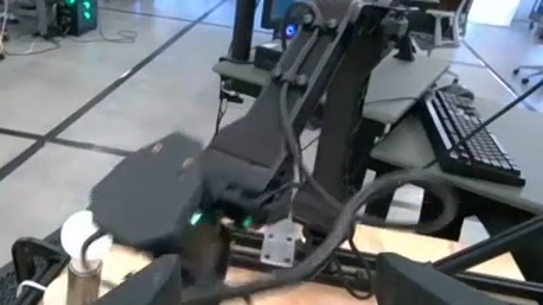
distance between the spot at (176, 75) and the spot at (63, 109) (m) ... 1.14
real distance the spot at (345, 46) to the spot at (75, 0) (m) ... 4.89
foreground pick, the spot at (355, 17) vs the spot at (176, 75) ... spot at (355, 17)
the spot at (75, 0) vs the spot at (345, 46) depth delta (m) ... 4.17
farther-by the spot at (208, 59) vs the spot at (63, 109) (m) ... 1.39
straight-line distance the spot at (208, 59) to the spot at (355, 17) (m) ... 4.23
sensor-to-spot at (219, 43) distance (m) ... 5.04
